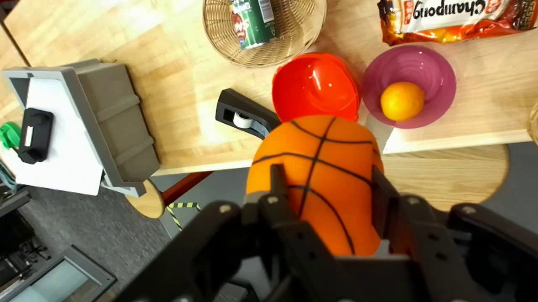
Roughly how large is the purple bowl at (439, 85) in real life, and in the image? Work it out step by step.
True size ≈ 12.1 cm
Edges: (392, 48), (425, 125)
Size in pixels = sqrt((425 - 392)^2 + (125 - 48)^2) = 84 px
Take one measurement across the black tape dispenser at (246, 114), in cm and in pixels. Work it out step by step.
True size ≈ 6.2 cm
Edges: (239, 129), (253, 101)
Size in pixels = sqrt((253 - 239)^2 + (129 - 101)^2) = 31 px
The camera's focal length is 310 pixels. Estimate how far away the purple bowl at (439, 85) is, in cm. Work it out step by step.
Depth = focal length * true size / size in pixels = 310 * 12.1 / 84 = 44.7 cm
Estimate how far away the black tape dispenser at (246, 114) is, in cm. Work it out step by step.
Depth = focal length * true size / size in pixels = 310 * 6.2 / 31 = 62.0 cm
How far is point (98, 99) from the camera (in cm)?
70.3
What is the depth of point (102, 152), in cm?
72.6
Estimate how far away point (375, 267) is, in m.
0.091
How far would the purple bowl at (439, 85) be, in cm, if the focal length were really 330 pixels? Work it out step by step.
Depth = focal length * true size / size in pixels = 330 * 12.1 / 84 = 47.5 cm
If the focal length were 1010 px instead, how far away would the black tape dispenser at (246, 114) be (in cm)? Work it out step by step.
Depth = focal length * true size / size in pixels = 1010 * 6.2 / 31 = 202.0 cm
